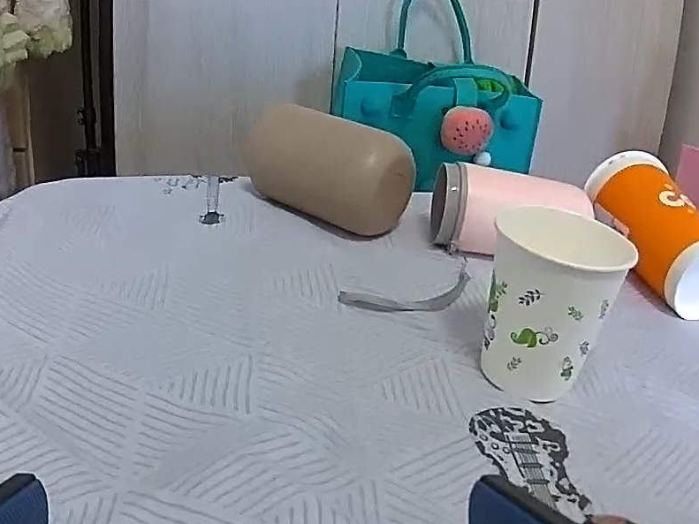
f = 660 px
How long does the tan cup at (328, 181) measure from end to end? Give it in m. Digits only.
0.126
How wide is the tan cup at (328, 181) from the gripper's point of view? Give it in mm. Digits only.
74
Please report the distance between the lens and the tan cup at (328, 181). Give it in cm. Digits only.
43.9
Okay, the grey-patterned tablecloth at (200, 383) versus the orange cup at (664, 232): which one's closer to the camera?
grey-patterned tablecloth
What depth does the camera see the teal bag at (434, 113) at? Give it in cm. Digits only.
83.7
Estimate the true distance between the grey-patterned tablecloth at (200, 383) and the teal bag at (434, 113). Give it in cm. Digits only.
67.5
